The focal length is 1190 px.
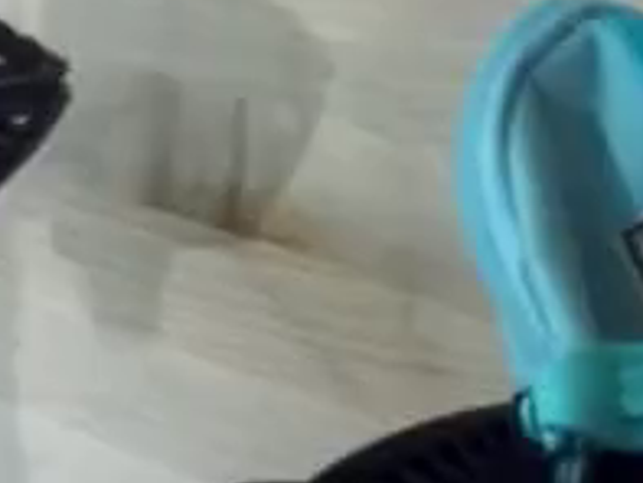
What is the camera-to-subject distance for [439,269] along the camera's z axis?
1.240ft

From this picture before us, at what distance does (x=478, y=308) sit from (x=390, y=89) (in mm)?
75

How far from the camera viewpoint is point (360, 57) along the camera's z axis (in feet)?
1.283

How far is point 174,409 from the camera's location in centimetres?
44.4

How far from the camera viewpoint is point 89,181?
1.510 feet

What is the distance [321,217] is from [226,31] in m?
0.072

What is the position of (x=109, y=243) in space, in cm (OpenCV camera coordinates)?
(-7.5, 0.1, 45.7)

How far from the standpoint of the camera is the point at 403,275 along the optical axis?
15.18 inches

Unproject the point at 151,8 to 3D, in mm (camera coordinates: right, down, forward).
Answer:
(-57, -80, 439)

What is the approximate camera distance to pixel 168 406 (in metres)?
0.445

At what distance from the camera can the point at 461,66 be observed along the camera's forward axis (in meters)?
0.370

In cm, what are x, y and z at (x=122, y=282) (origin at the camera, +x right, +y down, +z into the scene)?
(-7.0, 1.5, 45.5)

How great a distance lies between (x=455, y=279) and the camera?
37.5cm

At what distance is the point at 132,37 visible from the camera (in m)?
0.445
